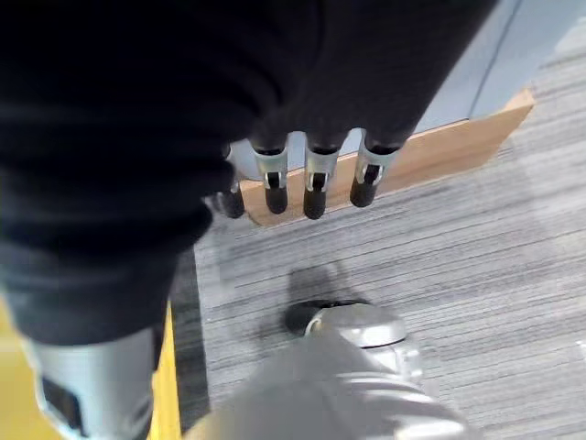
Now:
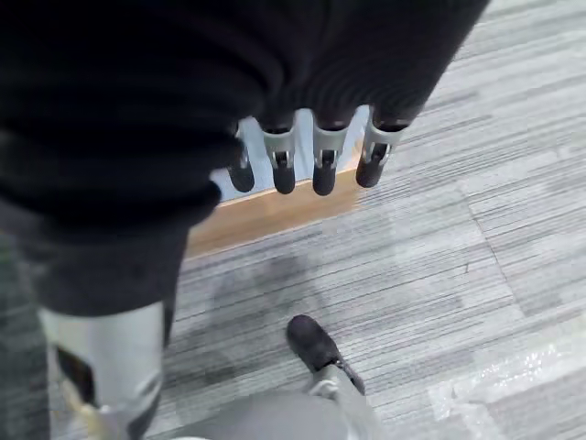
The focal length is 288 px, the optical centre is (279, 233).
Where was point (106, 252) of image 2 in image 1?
on the gripper
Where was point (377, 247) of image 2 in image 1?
[515, 202]
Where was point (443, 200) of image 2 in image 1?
out of view
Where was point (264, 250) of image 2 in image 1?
[389, 206]
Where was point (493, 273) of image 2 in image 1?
out of view
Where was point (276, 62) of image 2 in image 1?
on the gripper
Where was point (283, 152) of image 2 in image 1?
moved
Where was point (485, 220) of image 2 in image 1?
out of view
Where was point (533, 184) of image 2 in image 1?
out of view
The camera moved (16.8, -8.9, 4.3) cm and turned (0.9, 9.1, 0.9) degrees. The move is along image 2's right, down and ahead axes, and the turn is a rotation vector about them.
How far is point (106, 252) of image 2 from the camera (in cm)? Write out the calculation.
Match in image 1: it moves with the camera, so can't triangulate
Depth ≈ 5.8 cm
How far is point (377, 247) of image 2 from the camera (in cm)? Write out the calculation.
Match in image 1: (515, 202)
Lens distortion: small
Without the rotation = (515, 202) rotated by (-0.9, -9.1, -0.9) degrees = (446, 207)
Parallax in x = 446 - 377 = 69 px
Pixels from centre = 446 - 279 = 167 px
Depth = (focal length × move right - pixels from centre × move ahead) / parallax = (288 × 16.8 - 167 × 4.3) / 69 = (4838.4 - 718.1) / 69 = 4120.3 / 69 = 59.7 cm
